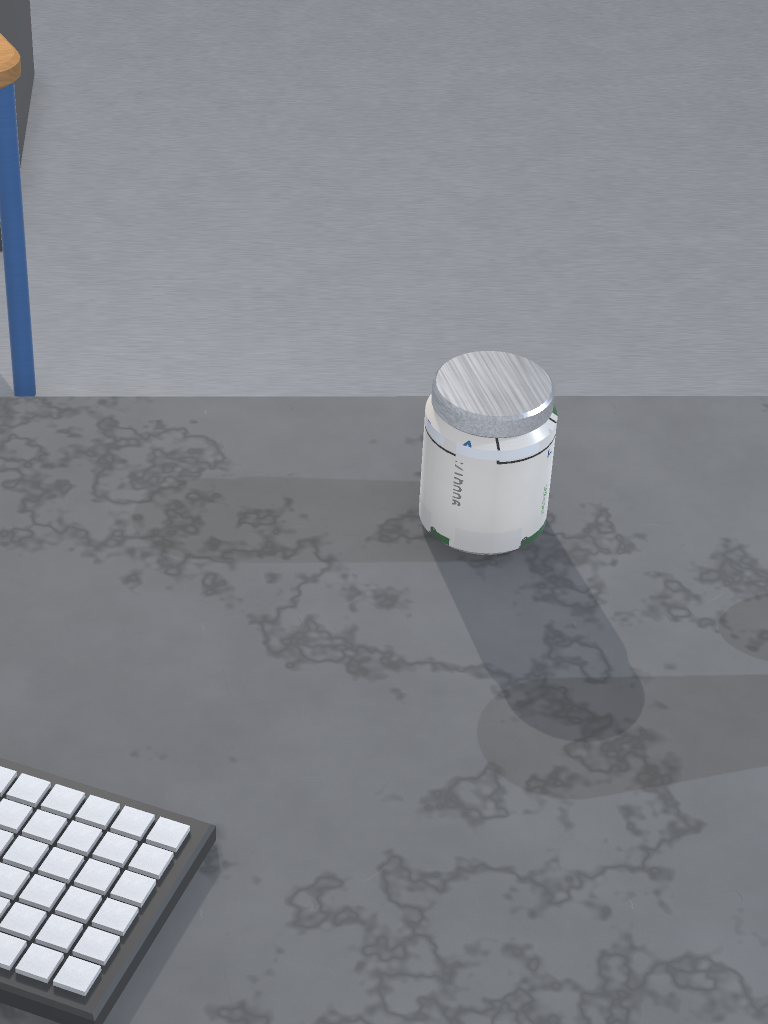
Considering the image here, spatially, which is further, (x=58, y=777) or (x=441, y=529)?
(x=441, y=529)

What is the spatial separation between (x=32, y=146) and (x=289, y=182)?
40.0cm

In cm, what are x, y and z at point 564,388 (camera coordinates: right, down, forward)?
(23.4, -16.0, 275.7)

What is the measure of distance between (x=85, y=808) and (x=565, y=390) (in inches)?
70.04

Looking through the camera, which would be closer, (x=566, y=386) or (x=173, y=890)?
(x=173, y=890)

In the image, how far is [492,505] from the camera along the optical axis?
121.0 cm

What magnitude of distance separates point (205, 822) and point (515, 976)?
0.170 metres

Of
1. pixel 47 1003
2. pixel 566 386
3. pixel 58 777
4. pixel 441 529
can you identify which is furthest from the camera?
pixel 566 386

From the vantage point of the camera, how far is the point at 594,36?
3601mm

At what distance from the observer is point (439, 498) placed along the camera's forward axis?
1.222 meters

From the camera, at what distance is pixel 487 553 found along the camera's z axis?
4.042 ft

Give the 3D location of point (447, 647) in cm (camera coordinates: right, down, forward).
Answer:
(3.5, 7.5, 117.3)

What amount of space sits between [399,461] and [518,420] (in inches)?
5.73

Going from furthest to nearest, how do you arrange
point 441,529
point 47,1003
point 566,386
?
point 566,386 → point 441,529 → point 47,1003

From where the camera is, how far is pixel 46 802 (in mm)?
1044

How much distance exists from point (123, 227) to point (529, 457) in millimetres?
1930

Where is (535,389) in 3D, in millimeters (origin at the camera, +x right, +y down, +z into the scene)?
(85, -69, 1200)

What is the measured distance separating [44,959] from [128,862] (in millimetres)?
71

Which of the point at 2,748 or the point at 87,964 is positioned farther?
the point at 2,748

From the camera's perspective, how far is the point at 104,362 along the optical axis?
276.1cm

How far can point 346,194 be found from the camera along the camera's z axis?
10.292 feet

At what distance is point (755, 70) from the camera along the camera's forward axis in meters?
3.523

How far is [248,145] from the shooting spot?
3245mm
